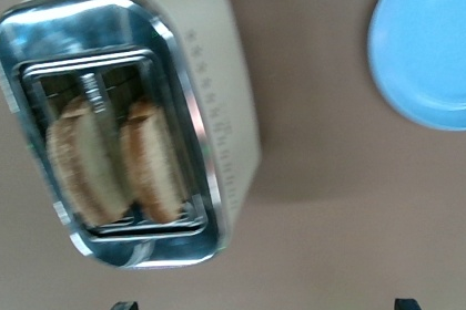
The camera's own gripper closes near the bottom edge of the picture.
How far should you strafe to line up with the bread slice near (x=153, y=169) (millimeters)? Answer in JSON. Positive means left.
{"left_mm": 97}
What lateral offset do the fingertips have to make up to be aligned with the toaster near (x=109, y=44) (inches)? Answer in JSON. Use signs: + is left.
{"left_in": 4.9}
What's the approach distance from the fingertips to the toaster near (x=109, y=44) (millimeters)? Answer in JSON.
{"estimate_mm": 157}
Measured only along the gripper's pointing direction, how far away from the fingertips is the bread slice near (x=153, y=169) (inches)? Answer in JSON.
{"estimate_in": 6.3}
